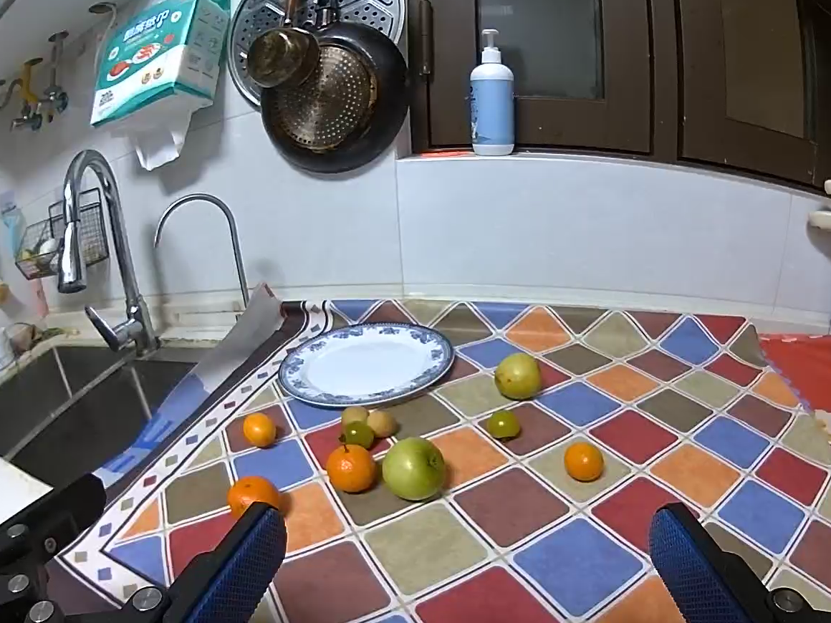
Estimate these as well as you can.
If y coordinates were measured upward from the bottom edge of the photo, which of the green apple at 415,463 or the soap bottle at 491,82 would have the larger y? the soap bottle
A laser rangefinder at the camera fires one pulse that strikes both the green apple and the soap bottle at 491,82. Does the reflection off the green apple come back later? no
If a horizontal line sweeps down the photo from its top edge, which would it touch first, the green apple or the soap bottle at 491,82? the soap bottle
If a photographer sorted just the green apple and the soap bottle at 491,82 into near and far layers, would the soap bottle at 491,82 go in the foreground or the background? the background
